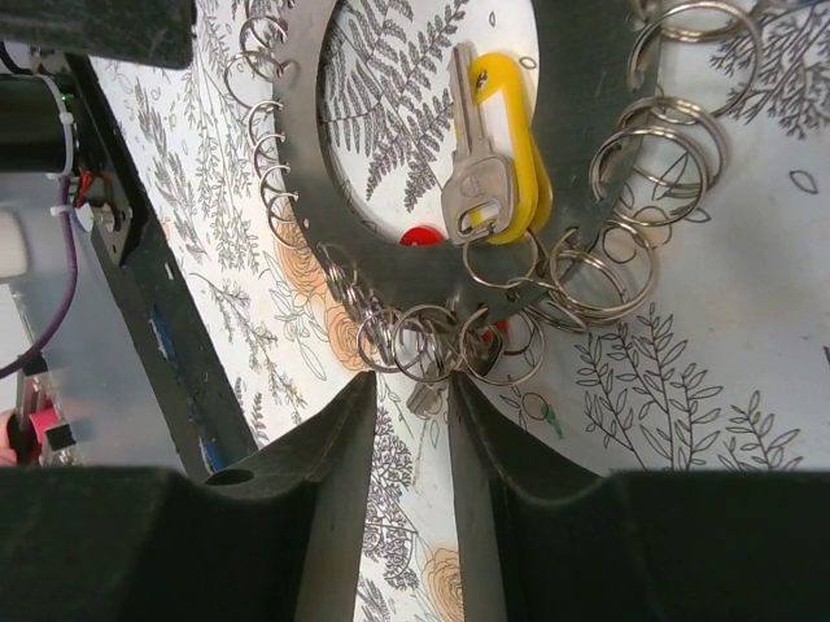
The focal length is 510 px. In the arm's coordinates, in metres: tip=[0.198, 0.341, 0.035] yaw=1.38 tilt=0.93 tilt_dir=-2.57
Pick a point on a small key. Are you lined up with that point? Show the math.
Small key: pixel (427, 395)
Spot straight below the gripper: (439, 370)
Offset right in the image ≈ -0.011 m
Offset up in the image ≈ -0.014 m
Image right, in the arm's axes = (cos(yaw), sin(yaw)) = (cos(1.38), sin(1.38)) = (0.190, 0.982)
Image up, in the arm's axes = (-sin(yaw), cos(yaw)) = (-0.982, 0.190)
Move = offset right * image right + offset up * image up = -0.011 * (0.190, 0.982) + (-0.014) * (-0.982, 0.190) = (0.012, -0.013) m
Target = tip + move = (0.198, 0.341) + (0.012, -0.013) = (0.210, 0.328) m
Distance to move = sqrt(0.012^2 + (-0.013)^2) = 0.018 m
Lined up (within 0.02 m)? 0.018 < 0.02, so yes
